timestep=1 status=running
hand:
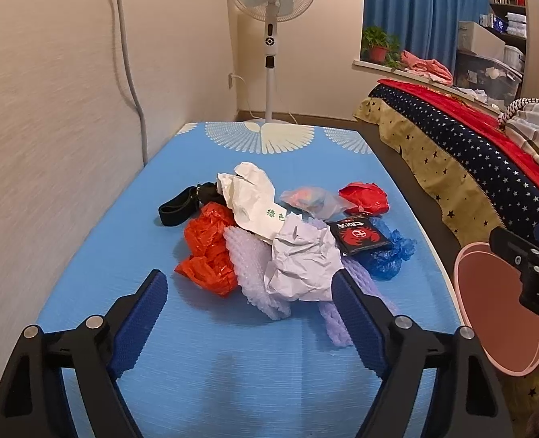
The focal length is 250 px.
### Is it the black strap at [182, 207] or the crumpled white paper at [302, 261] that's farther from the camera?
the black strap

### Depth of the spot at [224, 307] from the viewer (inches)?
approximately 8.8 inches

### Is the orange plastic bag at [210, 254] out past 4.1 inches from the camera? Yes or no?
yes

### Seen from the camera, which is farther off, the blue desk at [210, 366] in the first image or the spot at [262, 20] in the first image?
the spot at [262, 20] in the first image

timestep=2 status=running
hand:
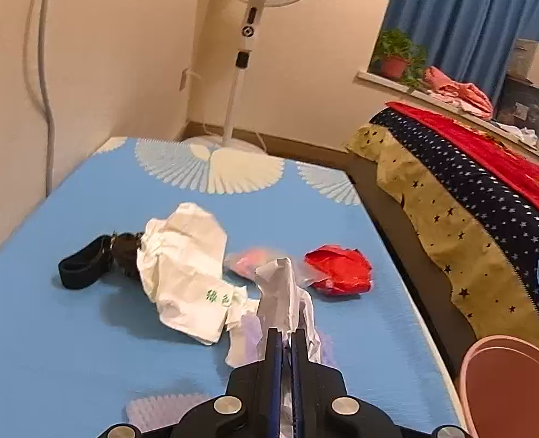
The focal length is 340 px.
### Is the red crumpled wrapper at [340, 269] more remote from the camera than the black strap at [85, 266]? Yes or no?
yes

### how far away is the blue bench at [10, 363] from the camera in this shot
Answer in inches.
approximately 7.4 inches

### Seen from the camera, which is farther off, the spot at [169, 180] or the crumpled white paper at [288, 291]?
the spot at [169, 180]

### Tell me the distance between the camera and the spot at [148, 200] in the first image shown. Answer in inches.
approximately 13.0 inches

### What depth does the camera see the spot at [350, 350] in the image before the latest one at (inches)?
approximately 7.6 inches

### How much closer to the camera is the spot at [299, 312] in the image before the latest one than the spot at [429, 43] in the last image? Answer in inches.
67.5 inches

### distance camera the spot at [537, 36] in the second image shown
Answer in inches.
approximately 71.4 inches

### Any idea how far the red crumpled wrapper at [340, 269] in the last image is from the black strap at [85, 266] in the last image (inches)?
approximately 10.1 inches

